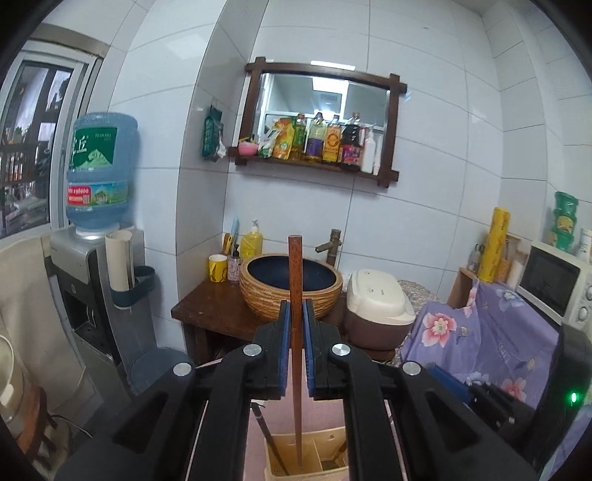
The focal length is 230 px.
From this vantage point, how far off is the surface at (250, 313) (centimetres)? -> That's 78.8 cm.
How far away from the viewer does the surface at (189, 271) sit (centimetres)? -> It's roughly 83.1 cm from the lens.
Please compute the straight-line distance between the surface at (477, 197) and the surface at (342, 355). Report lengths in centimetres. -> roughly 130.9 cm
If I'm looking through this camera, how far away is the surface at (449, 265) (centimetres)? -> Somewhere near 102.6 cm.
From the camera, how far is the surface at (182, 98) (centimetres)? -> It's roughly 57.1 cm from the lens.
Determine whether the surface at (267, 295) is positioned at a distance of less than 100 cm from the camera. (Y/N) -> Y
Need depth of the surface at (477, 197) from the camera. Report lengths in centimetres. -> Somewhere near 91.0 cm.
